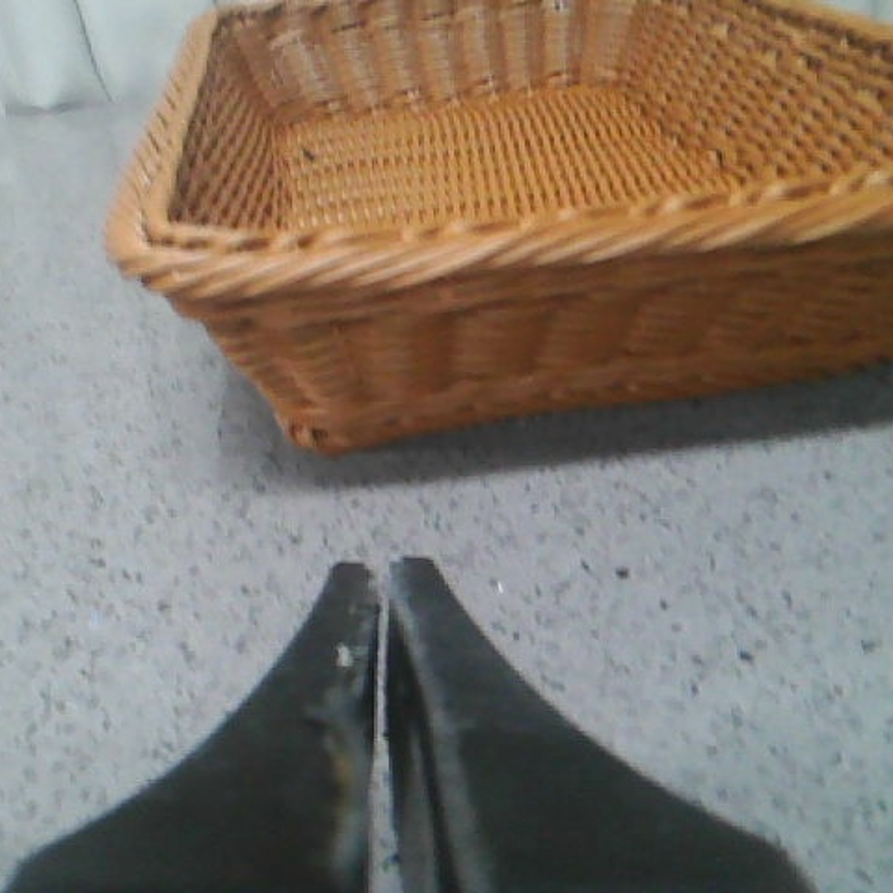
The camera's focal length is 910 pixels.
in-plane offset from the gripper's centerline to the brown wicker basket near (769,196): 3.2 inches to the right / 1.8 inches up
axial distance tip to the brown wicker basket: 3.7 inches
